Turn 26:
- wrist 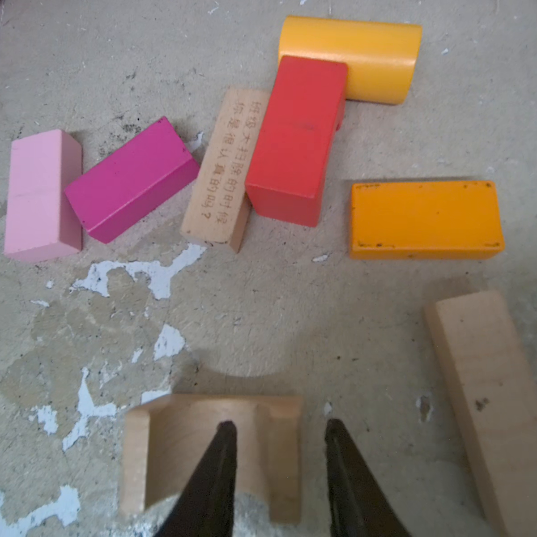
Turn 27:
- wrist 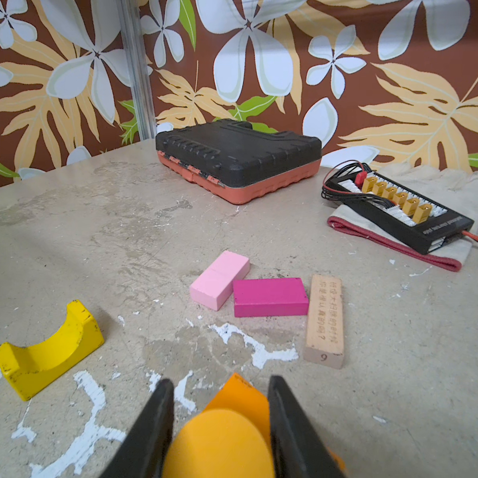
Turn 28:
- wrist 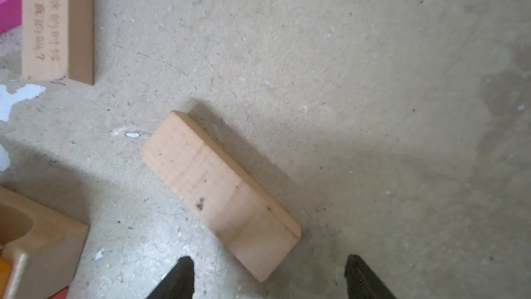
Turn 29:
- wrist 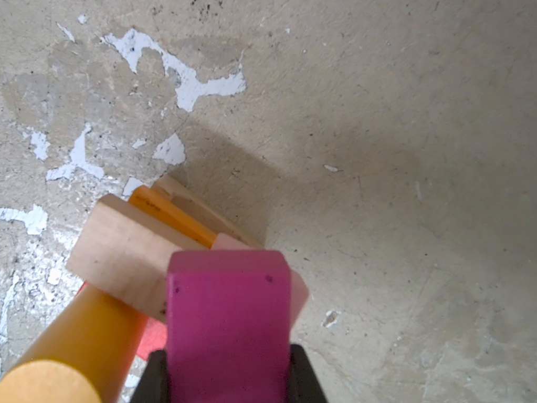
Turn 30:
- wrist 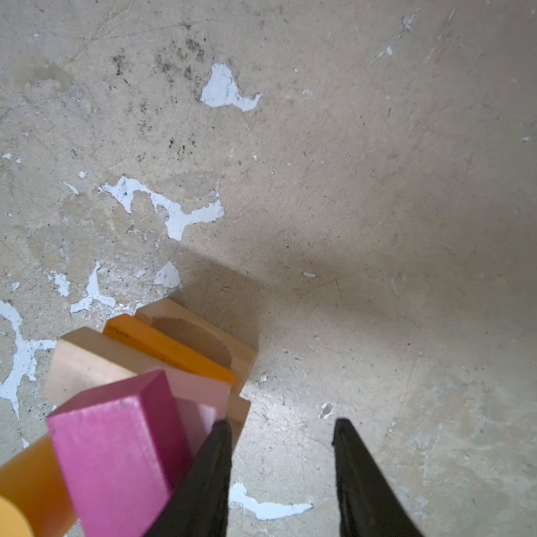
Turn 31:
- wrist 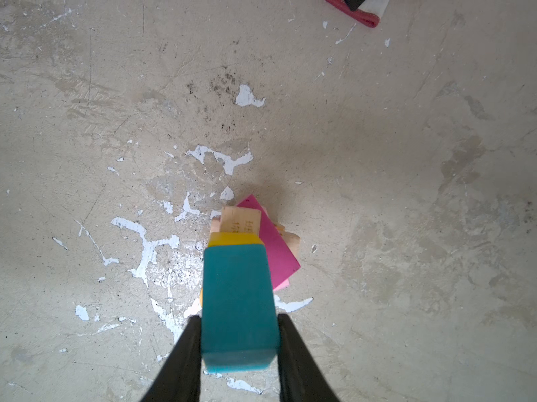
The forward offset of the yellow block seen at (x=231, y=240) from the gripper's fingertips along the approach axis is 32 millimeters.
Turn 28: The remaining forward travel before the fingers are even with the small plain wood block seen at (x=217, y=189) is 18 millimeters.
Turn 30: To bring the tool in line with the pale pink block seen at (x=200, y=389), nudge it left.
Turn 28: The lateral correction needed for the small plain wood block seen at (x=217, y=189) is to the left.
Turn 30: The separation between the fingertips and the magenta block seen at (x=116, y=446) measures 45 millimeters.
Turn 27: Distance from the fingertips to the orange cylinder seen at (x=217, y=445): 23 millimeters.
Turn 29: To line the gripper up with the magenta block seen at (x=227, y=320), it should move 3 millimeters to the right and 22 millimeters up.
